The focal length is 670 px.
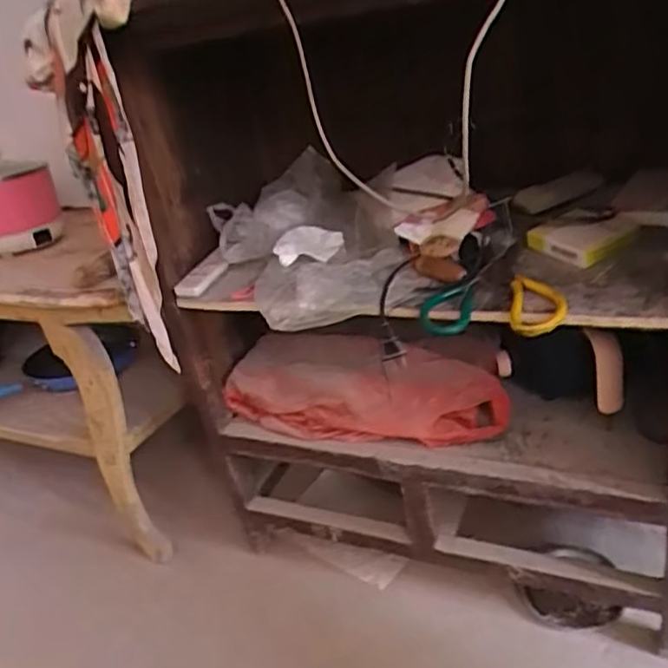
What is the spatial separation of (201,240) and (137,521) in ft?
1.627

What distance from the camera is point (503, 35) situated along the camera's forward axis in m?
0.761

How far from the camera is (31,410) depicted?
1.215 metres

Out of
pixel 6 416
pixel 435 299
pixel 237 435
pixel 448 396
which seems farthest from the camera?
pixel 6 416

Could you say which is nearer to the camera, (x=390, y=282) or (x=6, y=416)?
(x=390, y=282)

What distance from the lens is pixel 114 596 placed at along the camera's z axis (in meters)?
1.154

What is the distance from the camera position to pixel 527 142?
39.45 inches

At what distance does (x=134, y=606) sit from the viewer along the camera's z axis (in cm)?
111.8

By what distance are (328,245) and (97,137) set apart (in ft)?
0.992

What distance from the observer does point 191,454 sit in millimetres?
1404

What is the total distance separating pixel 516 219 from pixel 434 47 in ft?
0.746

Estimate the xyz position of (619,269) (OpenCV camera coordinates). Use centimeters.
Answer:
(30.2, -6.8, 70.3)

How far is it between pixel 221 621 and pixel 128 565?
0.247 m

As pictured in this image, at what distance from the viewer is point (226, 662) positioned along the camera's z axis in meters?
0.946

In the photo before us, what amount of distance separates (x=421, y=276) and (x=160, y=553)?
27.64 inches

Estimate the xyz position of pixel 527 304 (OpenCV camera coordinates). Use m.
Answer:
(0.205, -0.031, 0.704)

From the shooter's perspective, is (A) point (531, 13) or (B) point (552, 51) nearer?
(A) point (531, 13)

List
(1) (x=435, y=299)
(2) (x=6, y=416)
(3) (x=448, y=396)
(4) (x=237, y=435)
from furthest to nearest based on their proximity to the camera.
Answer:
(2) (x=6, y=416), (4) (x=237, y=435), (3) (x=448, y=396), (1) (x=435, y=299)

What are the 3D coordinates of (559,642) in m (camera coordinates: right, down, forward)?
(0.296, 0.405, 0.874)

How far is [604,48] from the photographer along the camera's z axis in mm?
921

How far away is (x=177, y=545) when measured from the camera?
115.5 centimetres

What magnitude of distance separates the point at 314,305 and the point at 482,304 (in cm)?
18.8
